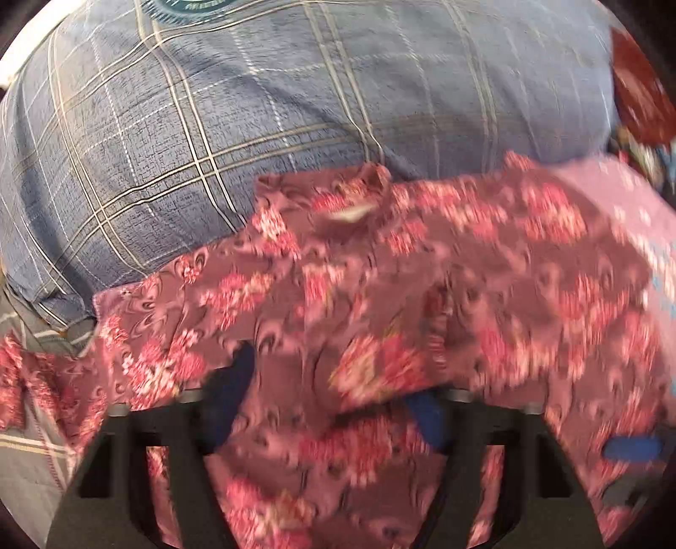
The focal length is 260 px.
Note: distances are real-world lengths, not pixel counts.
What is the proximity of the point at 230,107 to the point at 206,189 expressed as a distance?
8.0 centimetres

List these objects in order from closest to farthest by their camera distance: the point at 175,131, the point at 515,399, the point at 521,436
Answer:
1. the point at 521,436
2. the point at 515,399
3. the point at 175,131

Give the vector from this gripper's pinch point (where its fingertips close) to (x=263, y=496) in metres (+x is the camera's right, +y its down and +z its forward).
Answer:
(-0.034, 0.081, -0.032)

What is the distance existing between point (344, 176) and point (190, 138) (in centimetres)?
14.7

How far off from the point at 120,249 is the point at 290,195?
0.206 m

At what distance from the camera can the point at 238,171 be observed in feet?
0.695

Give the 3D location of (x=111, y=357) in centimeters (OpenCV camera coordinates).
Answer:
(-20.2, 7.5, 17.2)

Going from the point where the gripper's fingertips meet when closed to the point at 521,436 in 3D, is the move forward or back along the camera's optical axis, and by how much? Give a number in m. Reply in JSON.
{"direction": "back", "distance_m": 0.079}

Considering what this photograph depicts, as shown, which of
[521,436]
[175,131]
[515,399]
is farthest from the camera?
[175,131]

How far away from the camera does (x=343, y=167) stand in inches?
8.78

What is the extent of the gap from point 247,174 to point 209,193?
0.133 feet

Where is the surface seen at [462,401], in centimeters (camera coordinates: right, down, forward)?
(4.4, 4.0, 7.0)

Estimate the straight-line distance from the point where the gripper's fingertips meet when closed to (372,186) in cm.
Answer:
14.7

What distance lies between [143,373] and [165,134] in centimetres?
20.8

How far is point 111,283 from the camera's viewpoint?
248 millimetres

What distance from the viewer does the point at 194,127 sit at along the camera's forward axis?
183 millimetres

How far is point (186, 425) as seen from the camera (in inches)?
2.52

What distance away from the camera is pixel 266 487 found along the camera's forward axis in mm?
102

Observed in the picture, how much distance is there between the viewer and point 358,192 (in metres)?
0.213

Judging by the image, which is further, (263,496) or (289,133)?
(289,133)

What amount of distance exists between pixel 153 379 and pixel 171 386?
22mm

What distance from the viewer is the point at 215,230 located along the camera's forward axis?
241mm

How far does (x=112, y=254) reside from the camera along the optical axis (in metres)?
0.226

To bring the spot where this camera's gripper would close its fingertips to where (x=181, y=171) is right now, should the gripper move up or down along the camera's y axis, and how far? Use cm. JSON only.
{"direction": "up", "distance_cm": 13.4}

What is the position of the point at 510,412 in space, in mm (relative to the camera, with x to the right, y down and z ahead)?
(59, 44, 61)

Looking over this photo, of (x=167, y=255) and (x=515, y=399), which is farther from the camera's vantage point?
(x=167, y=255)
